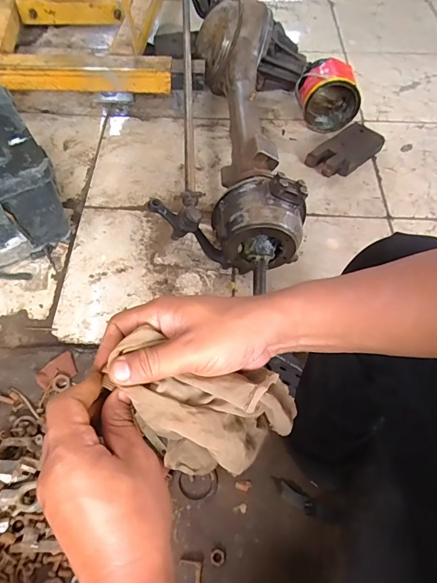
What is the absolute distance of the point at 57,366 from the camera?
2.409 ft

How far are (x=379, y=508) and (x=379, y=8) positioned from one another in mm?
1595

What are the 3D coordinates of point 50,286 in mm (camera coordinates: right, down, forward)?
(-396, -10, 862)

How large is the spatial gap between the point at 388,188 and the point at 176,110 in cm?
64.6

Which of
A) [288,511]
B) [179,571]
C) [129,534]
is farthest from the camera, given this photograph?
[288,511]

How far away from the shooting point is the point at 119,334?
28.6 centimetres

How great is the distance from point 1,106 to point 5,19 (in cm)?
47.2

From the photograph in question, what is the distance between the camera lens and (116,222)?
0.97 meters

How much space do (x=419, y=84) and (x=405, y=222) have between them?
20.41 inches

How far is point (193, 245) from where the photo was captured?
0.95 meters

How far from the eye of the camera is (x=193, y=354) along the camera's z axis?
25.8 centimetres

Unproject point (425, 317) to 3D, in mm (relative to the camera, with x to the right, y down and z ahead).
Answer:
(144, 19, 293)

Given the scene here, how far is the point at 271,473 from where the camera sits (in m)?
0.69

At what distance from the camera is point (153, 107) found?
119.5 cm

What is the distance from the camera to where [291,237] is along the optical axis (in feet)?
2.50

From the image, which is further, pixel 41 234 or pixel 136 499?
pixel 41 234

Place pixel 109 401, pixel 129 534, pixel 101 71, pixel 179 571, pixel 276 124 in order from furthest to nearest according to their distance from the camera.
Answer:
pixel 276 124
pixel 101 71
pixel 179 571
pixel 109 401
pixel 129 534

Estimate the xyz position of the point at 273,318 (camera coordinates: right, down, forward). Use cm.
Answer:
(3.7, 1.9, 27.8)

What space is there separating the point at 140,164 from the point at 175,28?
1.964 feet

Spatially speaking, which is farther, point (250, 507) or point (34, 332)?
point (34, 332)

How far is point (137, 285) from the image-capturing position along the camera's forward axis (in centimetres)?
87.0

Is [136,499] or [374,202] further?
[374,202]

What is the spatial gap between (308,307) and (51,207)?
2.376ft
